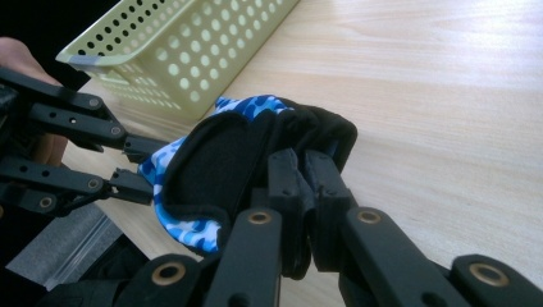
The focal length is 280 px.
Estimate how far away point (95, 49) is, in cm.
35.3
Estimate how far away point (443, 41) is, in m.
0.198
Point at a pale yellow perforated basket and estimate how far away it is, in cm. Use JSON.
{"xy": [167, 49], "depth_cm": 22.1}
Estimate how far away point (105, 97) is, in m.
0.428
